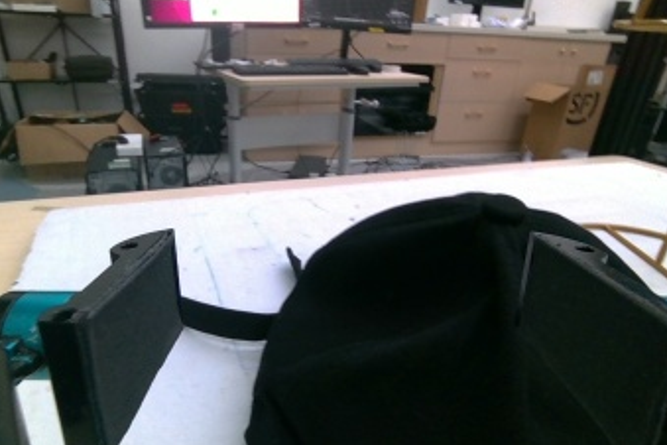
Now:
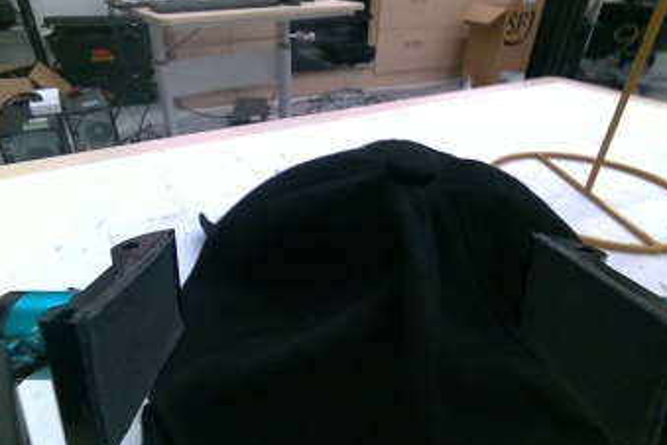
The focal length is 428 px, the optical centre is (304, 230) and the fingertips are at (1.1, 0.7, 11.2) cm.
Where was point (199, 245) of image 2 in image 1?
[289, 275]
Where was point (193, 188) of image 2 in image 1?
[277, 226]
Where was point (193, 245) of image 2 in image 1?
[282, 275]
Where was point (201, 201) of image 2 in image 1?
[285, 238]
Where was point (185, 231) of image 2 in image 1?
[271, 262]
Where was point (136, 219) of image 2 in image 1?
[228, 248]
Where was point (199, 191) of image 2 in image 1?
[283, 230]
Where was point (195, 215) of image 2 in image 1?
[282, 249]
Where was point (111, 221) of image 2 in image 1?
[206, 247]
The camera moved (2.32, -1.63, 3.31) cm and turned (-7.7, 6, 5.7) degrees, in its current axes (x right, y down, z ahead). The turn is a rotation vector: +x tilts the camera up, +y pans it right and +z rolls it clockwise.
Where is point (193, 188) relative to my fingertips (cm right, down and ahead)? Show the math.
In image 1: (277, 226)
Lens distortion: small
Without the rotation = (277, 226) rotated by (7.7, -6, -5.7) degrees = (228, 173)
Parallax in x = 228 − 193 = 35 px
Pixels from centre = 228 − 304 = -76 px
Depth = (focal length × move right − pixels from centre × move ahead) / parallax = (428 × 2.32 − (-76) × 3.31) / 35 = (992.96 − (-251.56)) / 35 = 1244.52 / 35 = 35.6 cm
Right of the camera = (x − centre x) × depth / focal length = (193 − 304) × 35.6 / 428 = -9.2 cm
Down from the camera = (y − centre y) × depth / focal length = (188 − 230) × 35.6 / 428 = -3.5 cm
From the fingertips = (right, down, depth) − fingertips = (-9.2, -3.5, 35.6) − (1.1, 0.7, 11.2) = (-10.3, -4.2, 24.4) cm
Is that point where the fingertips would close? no
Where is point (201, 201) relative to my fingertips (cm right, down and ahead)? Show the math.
In image 1: (285, 238)
Lens distortion: small
Without the rotation = (285, 238) rotated by (7.7, -6, -5.7) degrees = (237, 184)
Parallax in x = 237 − 201 = 36 px
Pixels from centre = 237 − 304 = -67 px
Depth = (focal length × move right − pixels from centre × move ahead) / parallax = (428 × 2.32 − (-67) × 3.31) / 36 = (992.96 − (-221.77)) / 36 = 1214.73 / 36 = 33.7 cm
Right of the camera = (x − centre x) × depth / focal length = (201 − 304) × 33.7 / 428 = -8.1 cm
Down from the camera = (y − centre y) × depth / focal length = (201 − 230) × 33.7 / 428 = -2.3 cm
From the fingertips = (right, down, depth) − fingertips = (-8.1, -2.3, 33.7) − (1.1, 0.7, 11.2) = (-9.2, -3.0, 22.5) cm
Is that point where the fingertips would close? no
